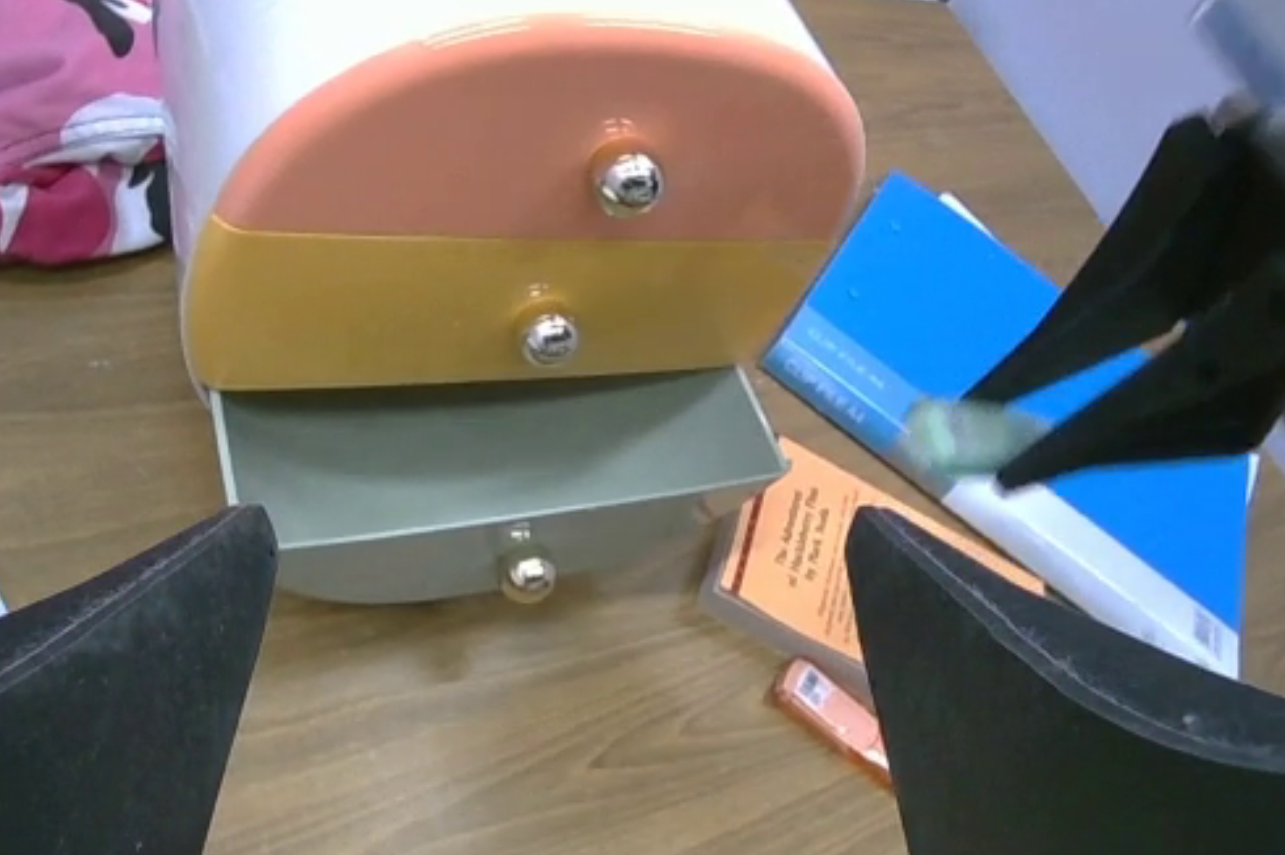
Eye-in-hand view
Q1. Find the true width of the chrome knob seen at (628, 182). Use millimeters. No need to be exact. Reply in plain English.
A1. The real width of the chrome knob seen at (628, 182) is roughly 19 mm.

Q2. What is the depth value of the chrome knob seen at (628, 182)? Use millimeters. No need to be exact. Reply in plain English.
A2. Looking through the camera, the chrome knob seen at (628, 182) is about 295 mm away.

